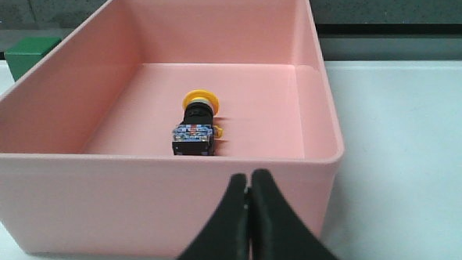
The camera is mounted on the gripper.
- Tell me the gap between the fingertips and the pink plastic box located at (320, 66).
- 0.213 metres
